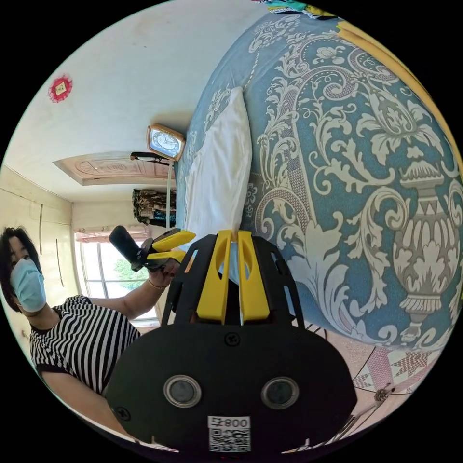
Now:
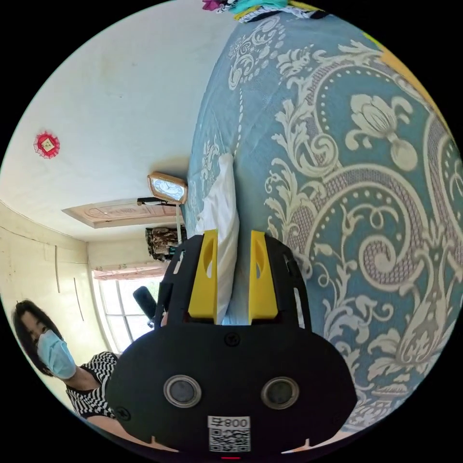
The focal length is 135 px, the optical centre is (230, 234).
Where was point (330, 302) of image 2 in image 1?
[316, 121]
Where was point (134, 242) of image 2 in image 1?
[120, 204]
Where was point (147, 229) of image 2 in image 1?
[135, 191]
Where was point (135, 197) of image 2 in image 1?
[130, 150]
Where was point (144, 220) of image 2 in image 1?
[134, 180]
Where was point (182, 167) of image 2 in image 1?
[184, 122]
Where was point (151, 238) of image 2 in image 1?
[137, 200]
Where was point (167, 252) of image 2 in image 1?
[152, 216]
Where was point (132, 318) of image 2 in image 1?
[111, 284]
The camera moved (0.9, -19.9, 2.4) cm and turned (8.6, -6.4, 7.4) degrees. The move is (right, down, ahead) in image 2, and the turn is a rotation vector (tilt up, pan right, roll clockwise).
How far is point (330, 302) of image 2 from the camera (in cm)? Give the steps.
Same point in image 1: (316, 121)
Lens distortion: too large to triangulate
Estimated depth ≈ 9.6 cm
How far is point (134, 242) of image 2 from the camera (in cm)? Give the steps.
Same point in image 1: (120, 204)
Lens distortion: too large to triangulate
Estimated depth ≈ 325.3 cm
